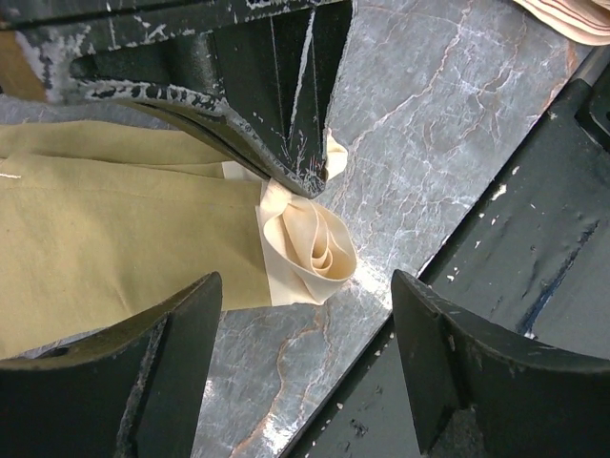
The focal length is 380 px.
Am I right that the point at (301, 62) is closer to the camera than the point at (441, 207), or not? yes
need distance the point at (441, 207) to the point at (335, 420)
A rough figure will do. 13 centimeters
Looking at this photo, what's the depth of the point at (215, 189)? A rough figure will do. 17 centimeters
